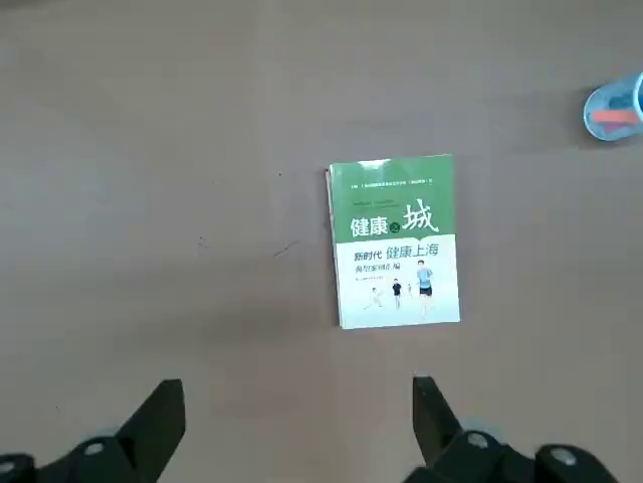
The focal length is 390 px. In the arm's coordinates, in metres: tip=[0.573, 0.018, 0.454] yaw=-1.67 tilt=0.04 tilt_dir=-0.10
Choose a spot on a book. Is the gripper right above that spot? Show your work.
Book: pixel (392, 208)
Spot straight below the gripper: (318, 257)
Error right in the picture ≈ 0.106 m
Error up in the picture ≈ 0.073 m
Picture right, in the arm's axes = (cos(yaw), sin(yaw)) = (cos(-1.67), sin(-1.67)) = (-0.099, -0.995)
Picture up, in the arm's axes = (-sin(yaw), cos(yaw)) = (0.995, -0.099)
Move = error right · picture right + error up · picture up = 0.106 · (-0.099, -0.995) + 0.073 · (0.995, -0.099) = (0.062, -0.113) m
Goal = tip + move = (0.573, 0.018) + (0.062, -0.113) = (0.635, -0.095) m
Length of the move = √(0.062² + (-0.113)²) = 0.129 m
Lined up (within 0.02 m)? 0.129 ≥ 0.02, so no
